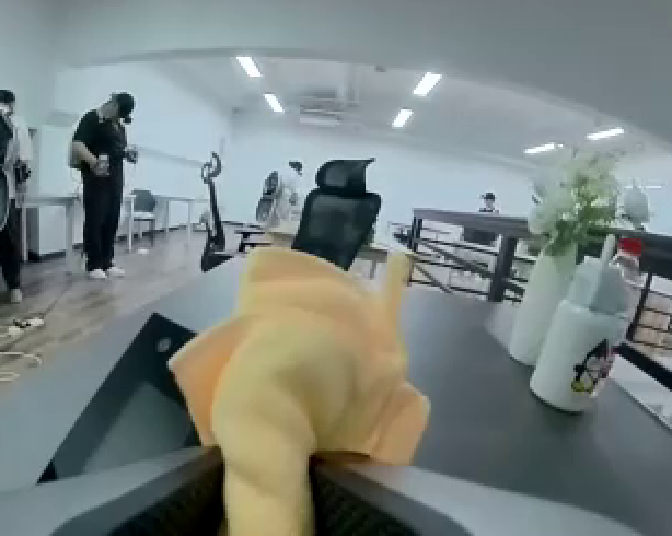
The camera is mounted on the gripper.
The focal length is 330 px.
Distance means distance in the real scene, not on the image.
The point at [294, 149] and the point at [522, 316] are 544 cm apart.
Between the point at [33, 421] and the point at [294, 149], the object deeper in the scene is the point at [294, 149].
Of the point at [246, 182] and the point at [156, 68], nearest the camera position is the point at [156, 68].
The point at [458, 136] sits 530 cm from the camera.
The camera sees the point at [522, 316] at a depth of 51 cm.
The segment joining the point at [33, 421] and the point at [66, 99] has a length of 400 cm.
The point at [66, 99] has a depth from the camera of 257 cm.
